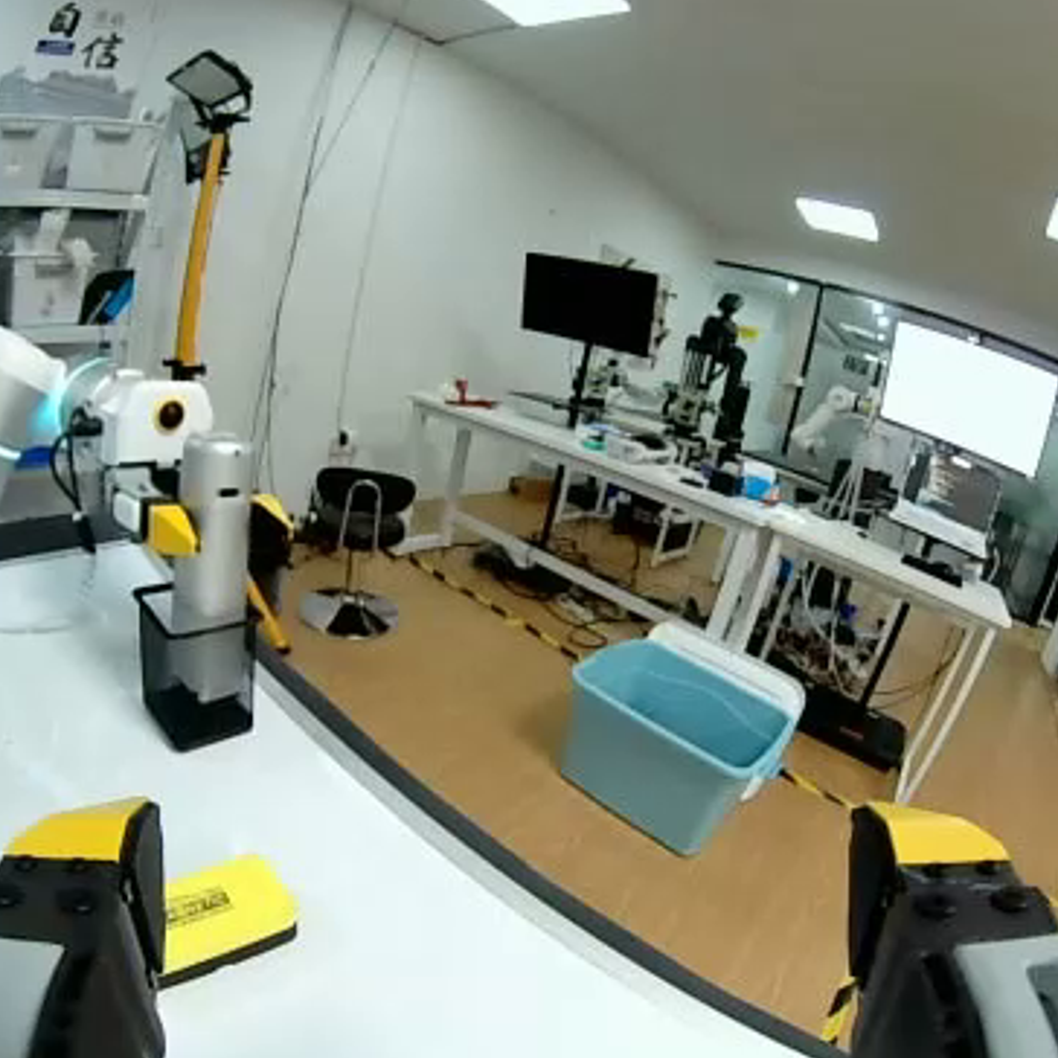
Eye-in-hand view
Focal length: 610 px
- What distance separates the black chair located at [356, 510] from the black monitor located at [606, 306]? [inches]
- About 51.6 inches, straight-line.
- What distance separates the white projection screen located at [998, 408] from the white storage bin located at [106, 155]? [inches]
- Best guess: 113.2 inches.
